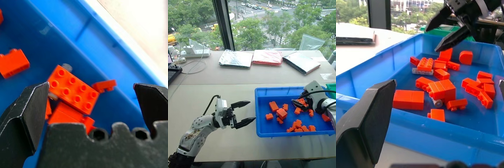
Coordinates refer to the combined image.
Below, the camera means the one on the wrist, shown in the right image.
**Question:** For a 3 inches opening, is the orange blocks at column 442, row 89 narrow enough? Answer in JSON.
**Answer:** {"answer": true}

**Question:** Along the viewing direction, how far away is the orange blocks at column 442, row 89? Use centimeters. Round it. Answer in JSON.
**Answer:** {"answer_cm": 24}

